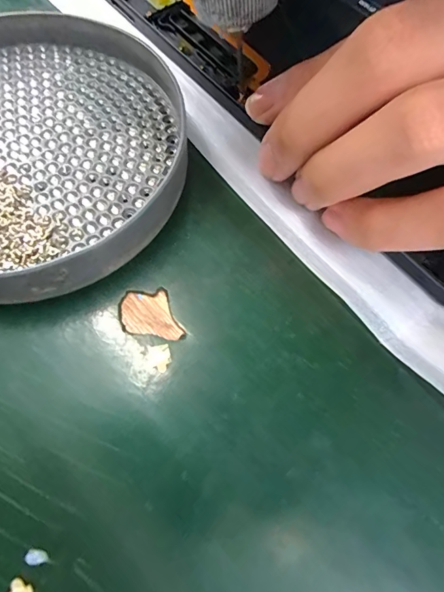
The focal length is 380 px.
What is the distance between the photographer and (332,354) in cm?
11.6

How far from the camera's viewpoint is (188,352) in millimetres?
116

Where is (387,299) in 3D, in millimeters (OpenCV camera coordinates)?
(52, 1, 124)

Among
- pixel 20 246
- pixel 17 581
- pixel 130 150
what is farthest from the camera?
pixel 130 150

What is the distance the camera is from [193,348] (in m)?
0.12

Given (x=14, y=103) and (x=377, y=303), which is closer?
(x=377, y=303)

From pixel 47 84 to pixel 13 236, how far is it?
0.07m

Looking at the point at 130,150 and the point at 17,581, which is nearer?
the point at 17,581

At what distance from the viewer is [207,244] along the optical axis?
132mm

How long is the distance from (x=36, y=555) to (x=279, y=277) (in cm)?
10.3

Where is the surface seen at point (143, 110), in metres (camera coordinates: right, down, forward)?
(-0.030, -0.070, 0.147)

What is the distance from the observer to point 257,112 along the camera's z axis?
0.14 meters

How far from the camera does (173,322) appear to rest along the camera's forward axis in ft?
0.40

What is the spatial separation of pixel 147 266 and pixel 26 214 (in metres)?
0.04

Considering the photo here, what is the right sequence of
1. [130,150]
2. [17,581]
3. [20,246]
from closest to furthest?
[17,581]
[20,246]
[130,150]

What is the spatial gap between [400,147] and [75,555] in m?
0.12

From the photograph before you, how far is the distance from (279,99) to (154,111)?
0.05 meters

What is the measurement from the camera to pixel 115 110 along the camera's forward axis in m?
0.15

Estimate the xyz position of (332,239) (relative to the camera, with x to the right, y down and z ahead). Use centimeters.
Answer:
(3.8, -1.9, 13.4)

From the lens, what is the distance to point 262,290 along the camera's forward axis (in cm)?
12.4

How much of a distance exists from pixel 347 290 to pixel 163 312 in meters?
0.06

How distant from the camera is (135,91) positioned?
0.15m

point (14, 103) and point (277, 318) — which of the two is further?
point (14, 103)
